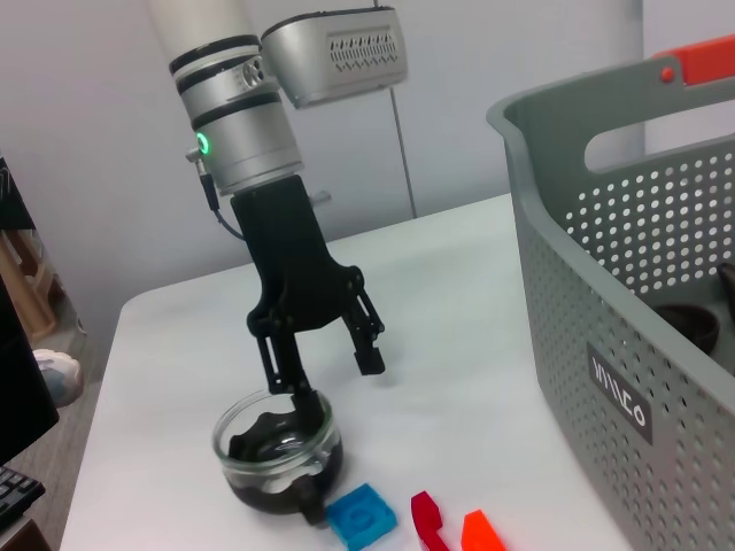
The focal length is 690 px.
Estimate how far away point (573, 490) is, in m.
0.388
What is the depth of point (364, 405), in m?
0.494
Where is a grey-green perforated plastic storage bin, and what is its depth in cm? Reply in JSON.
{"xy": [618, 241], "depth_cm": 47.9}
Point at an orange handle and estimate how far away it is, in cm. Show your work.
Pixel: (708, 62)
Edge pixels: (694, 44), (703, 82)
Apparent span = sqrt((703 - 694)^2 + (82 - 44)^2) = 39 px
Physical span ≈ 2.4 cm
Distance = focal length * physical span / apparent span = 690 * 2.4 / 39 = 42.5 cm
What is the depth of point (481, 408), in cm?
46.6
